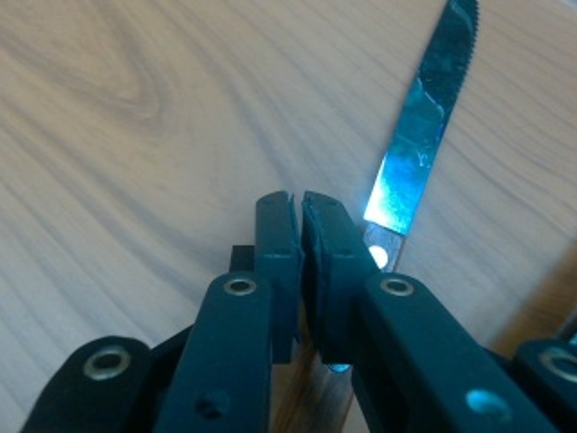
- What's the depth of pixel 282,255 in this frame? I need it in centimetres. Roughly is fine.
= 8
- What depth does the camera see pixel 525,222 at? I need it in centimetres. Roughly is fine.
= 12
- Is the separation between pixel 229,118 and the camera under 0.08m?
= No.
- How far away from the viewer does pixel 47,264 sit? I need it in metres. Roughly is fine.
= 0.11
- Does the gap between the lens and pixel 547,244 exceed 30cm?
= No.
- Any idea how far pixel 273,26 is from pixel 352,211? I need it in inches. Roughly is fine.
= 3
